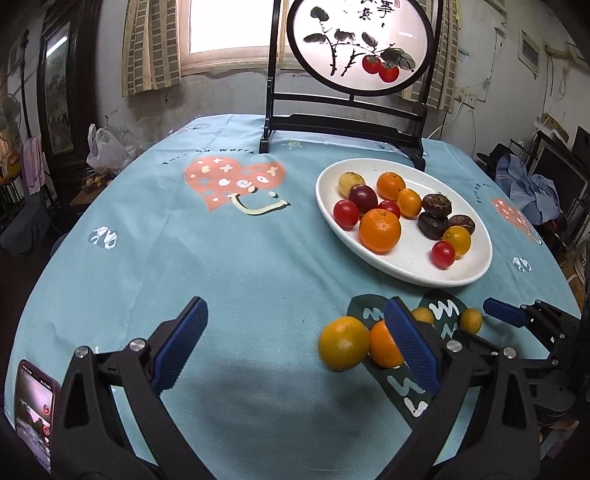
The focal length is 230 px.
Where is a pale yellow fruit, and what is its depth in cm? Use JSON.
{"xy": [349, 179], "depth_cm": 28.2}
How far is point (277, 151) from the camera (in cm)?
41.3
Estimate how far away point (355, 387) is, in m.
0.137
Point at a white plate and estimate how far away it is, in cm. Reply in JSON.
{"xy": [408, 262], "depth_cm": 22.3}
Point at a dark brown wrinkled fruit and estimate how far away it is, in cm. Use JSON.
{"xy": [435, 204], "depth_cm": 24.1}
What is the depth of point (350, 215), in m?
0.238
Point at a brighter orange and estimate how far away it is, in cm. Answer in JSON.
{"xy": [379, 229], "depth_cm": 21.3}
